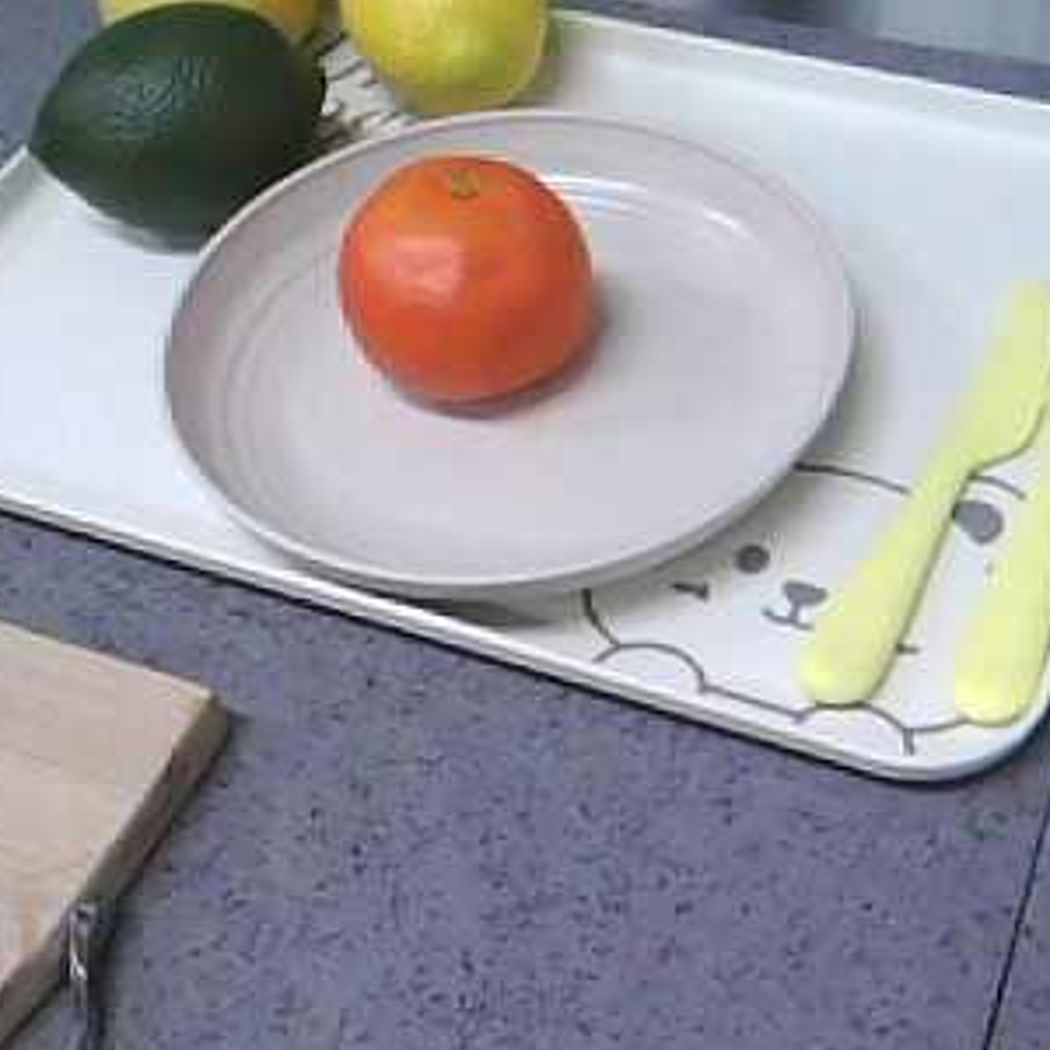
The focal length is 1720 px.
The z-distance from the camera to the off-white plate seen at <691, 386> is 508 mm.
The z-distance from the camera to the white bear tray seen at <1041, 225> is 539 mm.
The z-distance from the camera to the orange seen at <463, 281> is 464 mm.
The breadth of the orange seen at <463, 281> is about 69 mm.
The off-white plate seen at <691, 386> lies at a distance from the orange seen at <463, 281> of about 79 mm.
